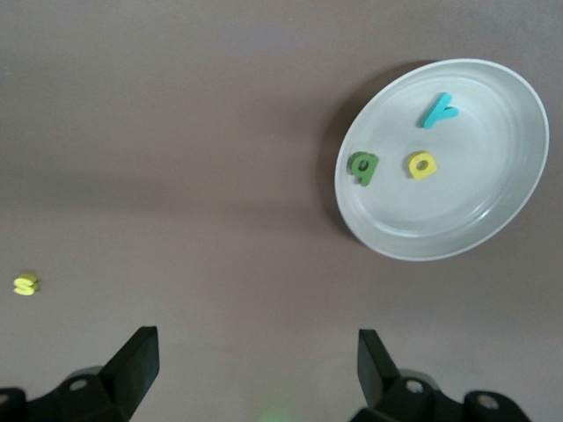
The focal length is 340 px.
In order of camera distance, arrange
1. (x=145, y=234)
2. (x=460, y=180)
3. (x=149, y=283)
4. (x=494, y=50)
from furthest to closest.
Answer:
1. (x=149, y=283)
2. (x=145, y=234)
3. (x=460, y=180)
4. (x=494, y=50)

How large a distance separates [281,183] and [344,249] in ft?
0.351

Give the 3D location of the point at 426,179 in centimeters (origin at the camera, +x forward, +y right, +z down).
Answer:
(34.2, 14.4, -3.3)

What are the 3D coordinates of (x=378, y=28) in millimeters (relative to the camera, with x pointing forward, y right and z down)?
(283, 80, -154)

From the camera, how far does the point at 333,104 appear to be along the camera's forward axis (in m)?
0.310

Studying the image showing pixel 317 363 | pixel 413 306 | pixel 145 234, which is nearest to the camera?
pixel 145 234

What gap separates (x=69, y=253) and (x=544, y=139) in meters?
0.491

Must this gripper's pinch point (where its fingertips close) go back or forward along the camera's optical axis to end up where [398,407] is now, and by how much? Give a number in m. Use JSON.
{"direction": "back", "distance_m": 0.069}

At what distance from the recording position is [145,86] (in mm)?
298

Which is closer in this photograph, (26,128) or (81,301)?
(26,128)

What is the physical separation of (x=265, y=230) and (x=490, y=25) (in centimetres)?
27.7

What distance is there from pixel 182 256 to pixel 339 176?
0.195m

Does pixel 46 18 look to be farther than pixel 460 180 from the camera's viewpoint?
No

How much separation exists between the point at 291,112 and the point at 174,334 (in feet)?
1.031

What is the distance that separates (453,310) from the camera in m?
0.431

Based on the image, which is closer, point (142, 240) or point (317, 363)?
point (142, 240)

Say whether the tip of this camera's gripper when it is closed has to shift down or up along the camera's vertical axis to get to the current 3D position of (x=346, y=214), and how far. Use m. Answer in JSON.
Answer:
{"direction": "up", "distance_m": 0.057}

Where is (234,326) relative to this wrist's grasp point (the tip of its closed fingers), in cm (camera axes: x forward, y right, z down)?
(26.8, -5.2, 8.5)

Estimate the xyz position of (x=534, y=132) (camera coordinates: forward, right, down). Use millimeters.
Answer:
(308, 229, -73)

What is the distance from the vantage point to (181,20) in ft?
0.905

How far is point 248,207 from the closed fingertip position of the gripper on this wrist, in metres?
0.204

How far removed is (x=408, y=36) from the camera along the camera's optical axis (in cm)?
28.7

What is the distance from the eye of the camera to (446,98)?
30.2cm

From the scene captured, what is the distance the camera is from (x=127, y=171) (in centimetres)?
33.3

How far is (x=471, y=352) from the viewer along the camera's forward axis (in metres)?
0.466

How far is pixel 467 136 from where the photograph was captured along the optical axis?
1.059ft

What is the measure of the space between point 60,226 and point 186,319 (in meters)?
0.178
